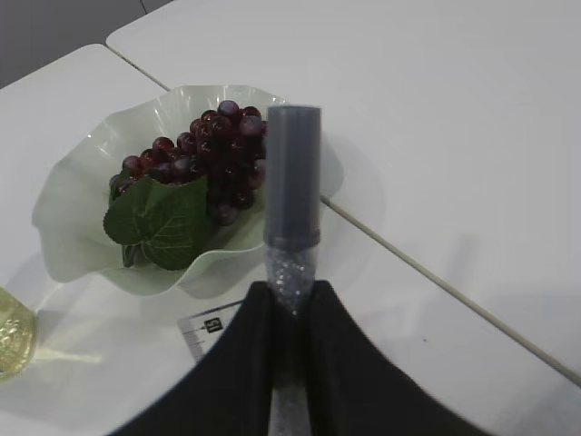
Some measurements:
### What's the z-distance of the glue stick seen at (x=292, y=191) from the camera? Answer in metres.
0.102

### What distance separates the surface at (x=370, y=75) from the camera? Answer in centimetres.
46.9

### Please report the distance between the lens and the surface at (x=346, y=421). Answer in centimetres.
6.3

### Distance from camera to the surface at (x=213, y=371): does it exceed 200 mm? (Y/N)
N

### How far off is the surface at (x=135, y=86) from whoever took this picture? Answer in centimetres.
55.6

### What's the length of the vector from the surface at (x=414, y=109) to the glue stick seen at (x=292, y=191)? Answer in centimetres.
34.6

